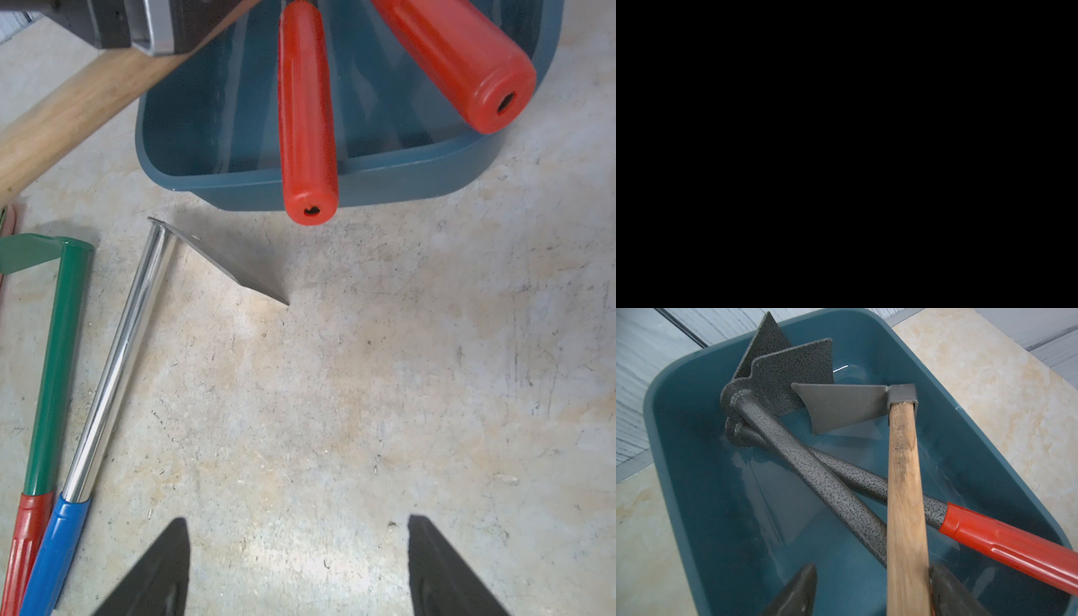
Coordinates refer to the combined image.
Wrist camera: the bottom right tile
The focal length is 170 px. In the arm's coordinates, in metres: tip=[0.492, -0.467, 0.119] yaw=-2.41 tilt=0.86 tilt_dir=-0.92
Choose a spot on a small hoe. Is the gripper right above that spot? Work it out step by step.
Small hoe: pixel (904, 480)
Going straight down, the gripper lands at: (859, 556)
Offset right in the image ~ 0.027 m
Offset up in the image ~ 0.048 m
Image right, in the arm's axes = (cos(yaw), sin(yaw)) = (cos(-2.41), sin(-2.41)) = (-0.744, -0.668)
Image up, in the arm's axes = (-sin(yaw), cos(yaw)) = (0.668, -0.744)
Move = offset right * image right + offset up * image up = 0.027 * (-0.744, -0.668) + 0.048 * (0.668, -0.744) = (0.012, -0.054) m
New position = tip + move = (0.492, -0.467) + (0.012, -0.054) = (0.504, -0.521) m
Length of the move = sqrt(0.012**2 + (-0.054)**2) = 0.055 m
Lined up (within 0.02 m)? 0.055 >= 0.02, so no
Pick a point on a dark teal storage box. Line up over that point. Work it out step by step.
Dark teal storage box: pixel (694, 494)
Going straight down, the gripper lands at: (859, 556)
Offset right in the image ~ -0.142 m
Offset up in the image ~ 0.048 m
Image right, in the arm's axes = (cos(yaw), sin(yaw)) = (cos(-2.41), sin(-2.41)) = (-0.744, -0.668)
Image up, in the arm's axes = (-sin(yaw), cos(yaw)) = (0.668, -0.744)
Move = offset right * image right + offset up * image up = -0.142 * (-0.744, -0.668) + 0.048 * (0.668, -0.744) = (0.138, 0.059) m
New position = tip + move = (0.492, -0.467) + (0.138, 0.059) = (0.630, -0.408) m
Length of the move = sqrt(0.138**2 + 0.059**2) = 0.150 m
Lined up before the move (within 0.02 m)? 0.150 >= 0.02, so no
